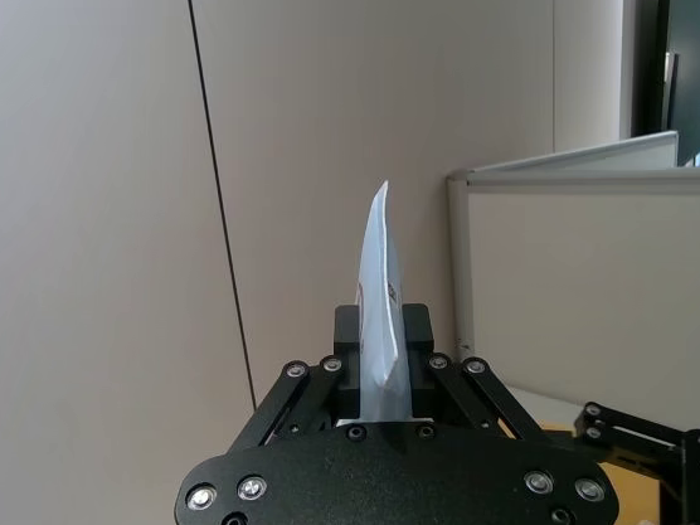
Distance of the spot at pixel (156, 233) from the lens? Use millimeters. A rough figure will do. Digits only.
434

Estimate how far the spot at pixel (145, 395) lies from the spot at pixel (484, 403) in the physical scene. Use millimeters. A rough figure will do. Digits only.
383

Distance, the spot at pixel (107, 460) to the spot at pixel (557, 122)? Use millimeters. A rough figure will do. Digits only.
1074

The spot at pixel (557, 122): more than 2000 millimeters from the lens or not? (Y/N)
N.

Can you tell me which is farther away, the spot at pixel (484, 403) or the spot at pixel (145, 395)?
spot at pixel (145, 395)

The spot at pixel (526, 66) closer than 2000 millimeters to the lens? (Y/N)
Y.

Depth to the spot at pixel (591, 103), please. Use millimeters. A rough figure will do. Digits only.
1262

